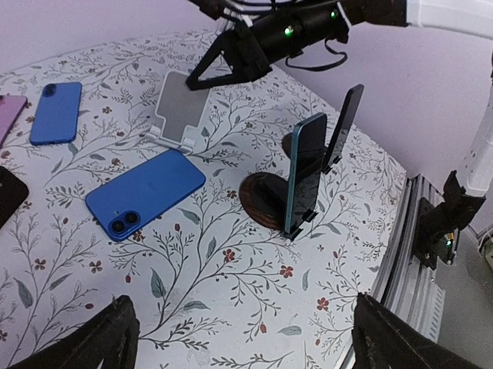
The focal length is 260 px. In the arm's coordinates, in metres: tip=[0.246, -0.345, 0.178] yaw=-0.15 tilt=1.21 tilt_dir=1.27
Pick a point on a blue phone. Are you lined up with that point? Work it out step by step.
Blue phone: pixel (127, 203)
Spot straight below the gripper: (181, 346)
Gap right in the picture ≈ -0.082 m
Gap up in the picture ≈ 0.143 m
Picture right, in the arm's axes = (cos(yaw), sin(yaw)) = (cos(-0.15), sin(-0.15)) = (0.989, -0.149)
Picture up, in the arm's axes = (-sin(yaw), cos(yaw)) = (0.149, 0.989)
Move = gap right · picture right + gap up · picture up = -0.082 · (0.989, -0.149) + 0.143 · (0.149, 0.989) = (-0.060, 0.154) m
Target = tip + move = (0.246, -0.345) + (-0.060, 0.154) = (0.186, -0.191) m
Distance to move = √((-0.060)² + 0.154²) = 0.165 m
Lined up (within 0.02 m)? 0.165 ≥ 0.02, so no
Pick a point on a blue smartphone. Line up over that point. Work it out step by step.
Blue smartphone: pixel (57, 111)
Spot straight below the gripper: (181, 346)
Gap right in the picture ≈ -0.241 m
Gap up in the picture ≈ 0.265 m
Picture right, in the arm's axes = (cos(yaw), sin(yaw)) = (cos(-0.15), sin(-0.15)) = (0.989, -0.149)
Picture up, in the arm's axes = (-sin(yaw), cos(yaw)) = (0.149, 0.989)
Move = gap right · picture right + gap up · picture up = -0.241 · (0.989, -0.149) + 0.265 · (0.149, 0.989) = (-0.199, 0.298) m
Target = tip + move = (0.246, -0.345) + (-0.199, 0.298) = (0.047, -0.047) m
Distance to move = √((-0.199)² + 0.298²) = 0.358 m
Lined up before the move (within 0.02 m)? 0.358 ≥ 0.02, so no
